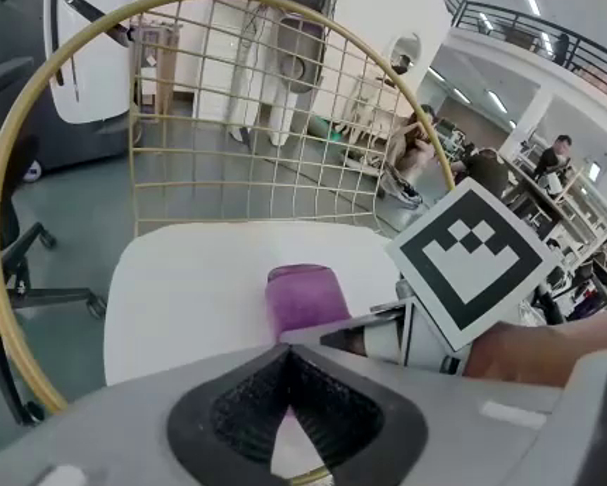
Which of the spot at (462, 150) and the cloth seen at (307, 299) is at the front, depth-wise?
the cloth seen at (307, 299)
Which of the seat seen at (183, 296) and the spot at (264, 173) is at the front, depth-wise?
the seat seen at (183, 296)
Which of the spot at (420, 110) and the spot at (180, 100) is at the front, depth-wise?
the spot at (420, 110)
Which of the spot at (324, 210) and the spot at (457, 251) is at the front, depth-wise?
the spot at (457, 251)
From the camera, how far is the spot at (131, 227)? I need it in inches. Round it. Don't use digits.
twenty-six inches
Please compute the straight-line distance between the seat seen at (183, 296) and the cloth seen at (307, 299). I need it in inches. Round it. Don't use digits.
five inches
